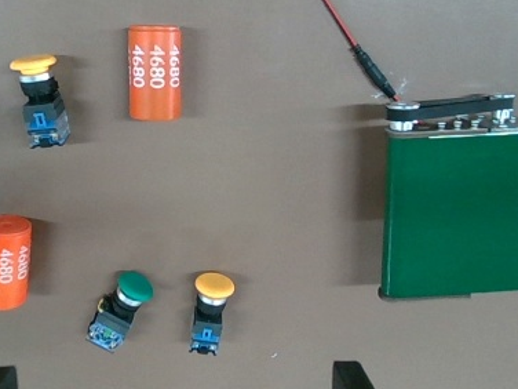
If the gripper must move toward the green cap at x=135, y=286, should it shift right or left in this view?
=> left
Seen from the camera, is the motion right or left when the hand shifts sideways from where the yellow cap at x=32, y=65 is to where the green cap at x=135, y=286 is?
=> right
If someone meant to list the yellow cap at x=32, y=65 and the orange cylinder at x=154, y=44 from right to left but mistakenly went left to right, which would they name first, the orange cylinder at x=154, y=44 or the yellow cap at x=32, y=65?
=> the yellow cap
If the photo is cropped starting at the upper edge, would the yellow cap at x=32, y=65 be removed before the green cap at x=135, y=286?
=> yes
